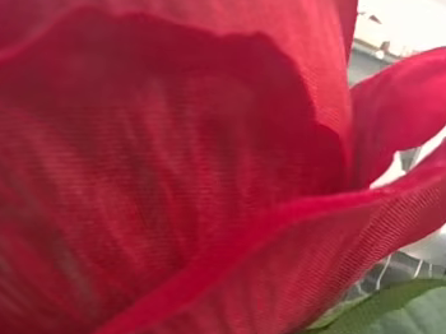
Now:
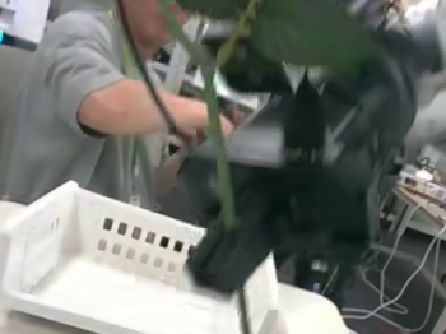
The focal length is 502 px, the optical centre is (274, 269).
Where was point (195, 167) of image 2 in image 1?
moved
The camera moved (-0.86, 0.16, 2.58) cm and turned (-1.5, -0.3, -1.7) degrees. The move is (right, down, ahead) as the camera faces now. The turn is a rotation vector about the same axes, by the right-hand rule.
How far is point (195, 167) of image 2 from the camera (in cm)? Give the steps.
In image 1: it moved, so can't triangulate
Estimated depth ≈ 28.0 cm
